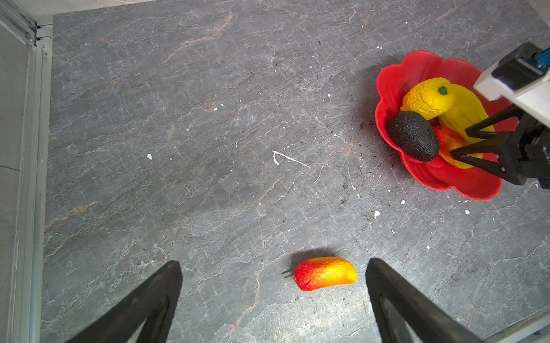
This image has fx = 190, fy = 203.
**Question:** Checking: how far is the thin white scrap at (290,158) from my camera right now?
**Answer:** Approx. 329 millimetres

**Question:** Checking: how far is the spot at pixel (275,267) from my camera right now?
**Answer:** Approx. 281 millimetres

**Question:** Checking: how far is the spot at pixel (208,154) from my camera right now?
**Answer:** Approx. 322 millimetres

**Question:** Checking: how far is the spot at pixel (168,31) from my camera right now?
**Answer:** Approx. 391 millimetres

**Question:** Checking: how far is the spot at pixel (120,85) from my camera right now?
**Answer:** Approx. 349 millimetres

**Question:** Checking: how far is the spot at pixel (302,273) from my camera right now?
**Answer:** Approx. 260 millimetres

